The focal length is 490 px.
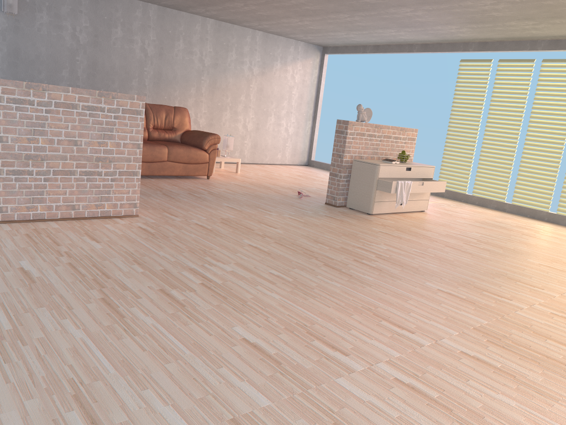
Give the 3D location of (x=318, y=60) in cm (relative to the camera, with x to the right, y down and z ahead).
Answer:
(72, -314, 1010)

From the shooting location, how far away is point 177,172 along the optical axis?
262 inches

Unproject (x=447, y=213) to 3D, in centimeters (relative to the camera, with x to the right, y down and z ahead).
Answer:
(220, 2, 656)

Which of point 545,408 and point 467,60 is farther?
point 467,60

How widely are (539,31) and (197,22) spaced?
519 centimetres

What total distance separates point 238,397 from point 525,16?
5693mm

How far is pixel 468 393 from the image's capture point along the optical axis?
6.80 feet

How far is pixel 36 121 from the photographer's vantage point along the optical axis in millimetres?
3676

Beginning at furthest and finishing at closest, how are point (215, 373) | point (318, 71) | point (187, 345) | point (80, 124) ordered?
point (318, 71)
point (80, 124)
point (187, 345)
point (215, 373)

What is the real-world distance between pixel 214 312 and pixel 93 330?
0.61m

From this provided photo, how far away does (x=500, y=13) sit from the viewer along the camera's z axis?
567cm

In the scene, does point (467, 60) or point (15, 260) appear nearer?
point (15, 260)

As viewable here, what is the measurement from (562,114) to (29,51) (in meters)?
7.38

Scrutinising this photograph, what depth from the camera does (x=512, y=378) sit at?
7.36 ft

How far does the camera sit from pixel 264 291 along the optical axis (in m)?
2.95

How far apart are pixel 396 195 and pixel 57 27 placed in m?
5.24

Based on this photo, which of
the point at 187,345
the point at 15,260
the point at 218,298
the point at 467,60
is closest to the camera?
the point at 187,345

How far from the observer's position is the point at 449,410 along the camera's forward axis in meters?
1.92

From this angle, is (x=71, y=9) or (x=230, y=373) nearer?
(x=230, y=373)

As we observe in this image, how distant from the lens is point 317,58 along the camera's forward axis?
1009 centimetres

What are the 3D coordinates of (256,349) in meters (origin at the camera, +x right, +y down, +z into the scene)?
(-0.12, 0.62, 2.23)

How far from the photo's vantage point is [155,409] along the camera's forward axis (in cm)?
171

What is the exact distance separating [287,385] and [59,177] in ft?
9.17
